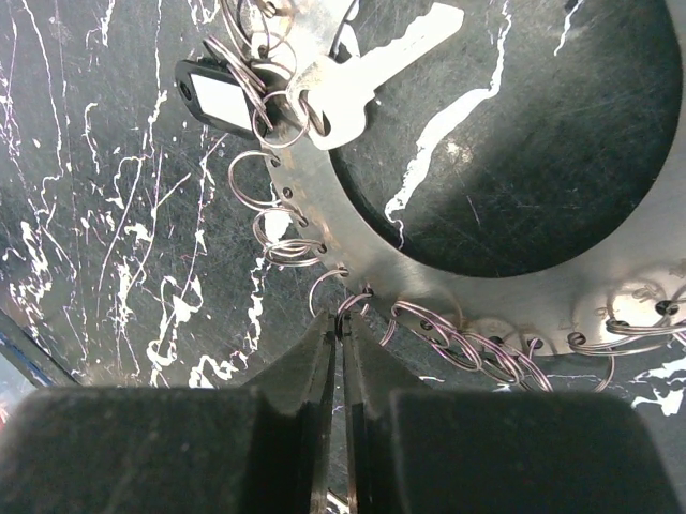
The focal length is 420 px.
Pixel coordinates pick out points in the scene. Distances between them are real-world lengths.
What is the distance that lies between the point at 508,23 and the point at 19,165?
0.29 meters

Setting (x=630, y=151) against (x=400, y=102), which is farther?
(x=400, y=102)

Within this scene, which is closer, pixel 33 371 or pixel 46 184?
pixel 46 184

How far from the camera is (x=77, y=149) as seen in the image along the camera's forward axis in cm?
21.3

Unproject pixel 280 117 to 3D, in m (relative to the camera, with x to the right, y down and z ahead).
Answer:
(-0.020, -0.045, 0.132)

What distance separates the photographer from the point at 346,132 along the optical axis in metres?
0.12

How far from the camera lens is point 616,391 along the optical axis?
0.12m

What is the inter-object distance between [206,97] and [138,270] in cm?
13.8

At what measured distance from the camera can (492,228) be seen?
0.12 m

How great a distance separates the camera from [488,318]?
130 mm

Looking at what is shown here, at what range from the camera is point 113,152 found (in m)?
0.20

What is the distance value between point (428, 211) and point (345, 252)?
3.5cm

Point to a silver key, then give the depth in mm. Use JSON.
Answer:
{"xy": [358, 69], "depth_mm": 112}

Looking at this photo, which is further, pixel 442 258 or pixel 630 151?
pixel 442 258

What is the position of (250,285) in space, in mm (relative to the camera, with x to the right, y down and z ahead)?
(-43, 11, 193)

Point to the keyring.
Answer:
(434, 322)

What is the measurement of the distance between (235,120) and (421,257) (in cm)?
7.6

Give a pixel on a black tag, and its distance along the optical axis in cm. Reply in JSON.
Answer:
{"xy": [220, 96], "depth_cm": 13.5}

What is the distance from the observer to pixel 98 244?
253 millimetres

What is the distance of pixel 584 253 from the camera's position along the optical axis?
10.8cm
